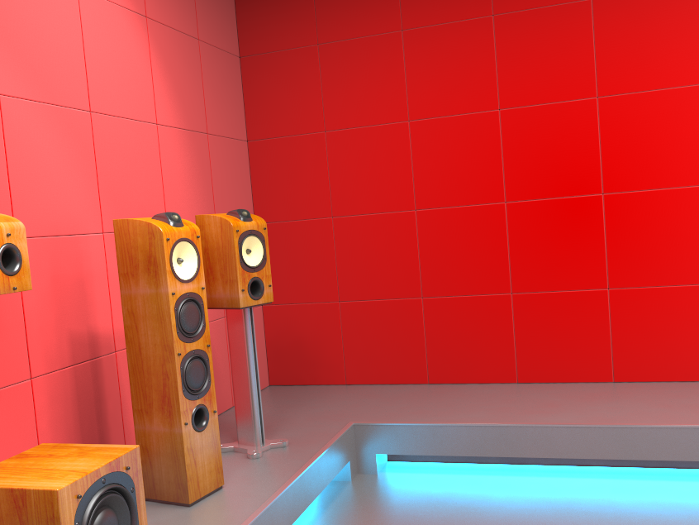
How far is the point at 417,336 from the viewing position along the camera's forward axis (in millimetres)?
4206

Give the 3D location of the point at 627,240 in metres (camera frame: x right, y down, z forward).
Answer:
(1.45, -0.12, 3.84)

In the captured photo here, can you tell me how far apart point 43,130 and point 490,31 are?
93.8 inches

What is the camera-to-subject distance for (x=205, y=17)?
13.2 ft

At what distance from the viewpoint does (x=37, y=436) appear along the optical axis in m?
2.60

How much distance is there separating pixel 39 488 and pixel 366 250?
8.76 feet

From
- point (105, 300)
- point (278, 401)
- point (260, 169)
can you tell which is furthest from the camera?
point (260, 169)

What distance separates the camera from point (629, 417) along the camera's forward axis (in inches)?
128

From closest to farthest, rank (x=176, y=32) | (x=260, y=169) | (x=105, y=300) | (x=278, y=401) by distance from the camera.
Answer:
(x=105, y=300), (x=176, y=32), (x=278, y=401), (x=260, y=169)

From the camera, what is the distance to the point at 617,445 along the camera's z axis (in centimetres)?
316

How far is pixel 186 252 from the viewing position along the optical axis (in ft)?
8.71

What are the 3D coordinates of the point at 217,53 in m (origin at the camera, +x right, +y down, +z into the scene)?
(-0.74, -1.18, 4.13)

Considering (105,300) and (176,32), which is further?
(176,32)

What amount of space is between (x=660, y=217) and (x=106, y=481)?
3.00 meters

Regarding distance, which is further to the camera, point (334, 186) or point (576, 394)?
point (334, 186)

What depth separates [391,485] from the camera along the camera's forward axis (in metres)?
3.33

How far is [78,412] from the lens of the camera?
2813 millimetres

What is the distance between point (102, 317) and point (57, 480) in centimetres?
120

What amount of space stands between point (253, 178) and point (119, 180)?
135cm

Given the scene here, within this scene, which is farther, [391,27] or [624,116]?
[391,27]

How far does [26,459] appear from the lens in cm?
208

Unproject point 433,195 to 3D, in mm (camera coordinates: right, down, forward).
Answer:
(470, -375, 4120)

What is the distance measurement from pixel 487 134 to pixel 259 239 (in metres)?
1.54
